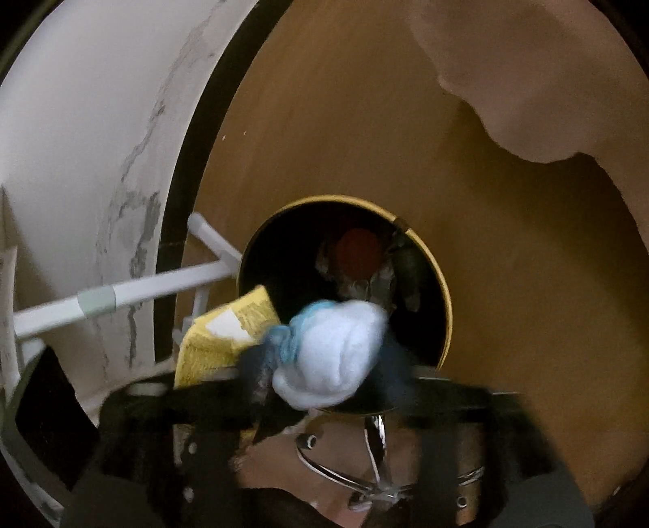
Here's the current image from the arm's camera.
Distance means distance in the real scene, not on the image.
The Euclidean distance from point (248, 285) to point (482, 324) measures 0.441 m.
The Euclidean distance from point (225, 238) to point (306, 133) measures 0.406 m.
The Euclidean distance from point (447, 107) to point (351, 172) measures 0.255 m.
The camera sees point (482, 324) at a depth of 0.419 m.
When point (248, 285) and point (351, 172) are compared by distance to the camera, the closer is point (248, 285).
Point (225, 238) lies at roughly 0.730 m from the camera.
